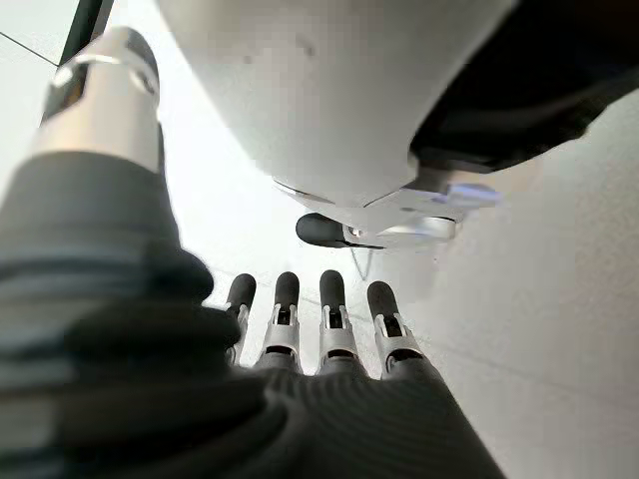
Query: How far are the spot at (553,349) and the spot at (494,239) from each other (m)?
Result: 0.206 m
Query: What's the camera depth reading for the spot at (534,338) (m)?
Result: 0.563 m
Query: how far away is the spot at (553,349) from the camera in this shot
Measure in m.
Result: 0.548 m
